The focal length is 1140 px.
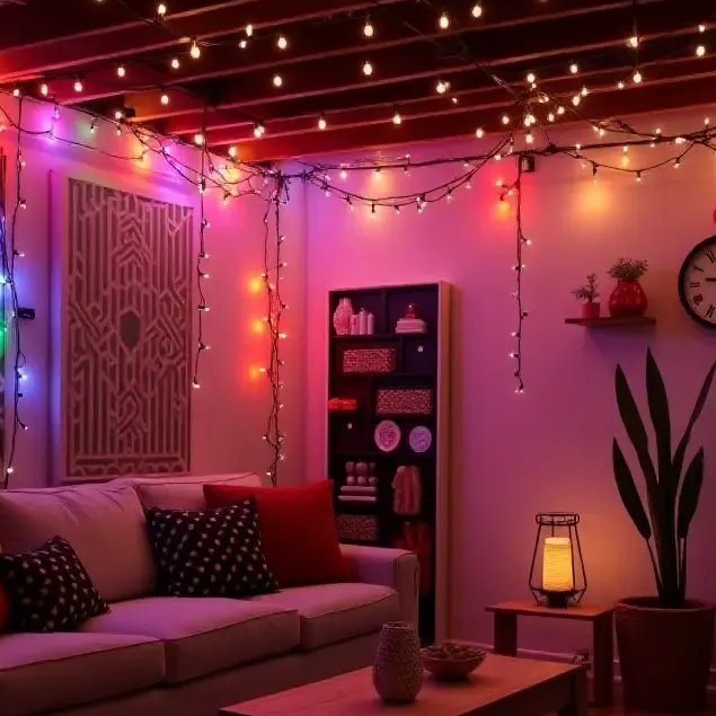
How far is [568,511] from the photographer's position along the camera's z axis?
546cm

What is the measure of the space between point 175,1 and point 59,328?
151 centimetres

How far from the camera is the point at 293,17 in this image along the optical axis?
3.97 metres

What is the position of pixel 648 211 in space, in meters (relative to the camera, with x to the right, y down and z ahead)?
(1.35, -0.67, 5.37)

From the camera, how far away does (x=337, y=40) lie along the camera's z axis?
174 inches

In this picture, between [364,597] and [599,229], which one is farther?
[599,229]

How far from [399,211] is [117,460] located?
208 cm

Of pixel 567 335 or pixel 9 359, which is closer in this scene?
pixel 9 359

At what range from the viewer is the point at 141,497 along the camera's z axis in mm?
4669

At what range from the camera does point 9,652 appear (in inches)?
128

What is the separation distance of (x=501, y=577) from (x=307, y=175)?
2.43m

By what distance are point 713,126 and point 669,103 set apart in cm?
28

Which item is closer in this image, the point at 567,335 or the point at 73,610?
the point at 73,610

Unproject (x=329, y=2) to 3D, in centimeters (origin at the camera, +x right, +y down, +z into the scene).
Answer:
(-10, -119, 392)

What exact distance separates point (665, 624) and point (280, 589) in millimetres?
1577

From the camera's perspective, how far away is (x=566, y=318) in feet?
18.0

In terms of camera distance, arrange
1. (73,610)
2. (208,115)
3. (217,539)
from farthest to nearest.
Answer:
1. (208,115)
2. (217,539)
3. (73,610)

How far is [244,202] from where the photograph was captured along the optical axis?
6032mm

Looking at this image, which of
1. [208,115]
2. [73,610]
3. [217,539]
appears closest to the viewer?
[73,610]

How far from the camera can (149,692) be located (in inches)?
141

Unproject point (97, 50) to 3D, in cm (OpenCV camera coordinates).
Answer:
(-97, -114, 429)

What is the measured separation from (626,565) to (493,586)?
2.33 feet

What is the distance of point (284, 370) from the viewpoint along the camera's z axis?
624 centimetres
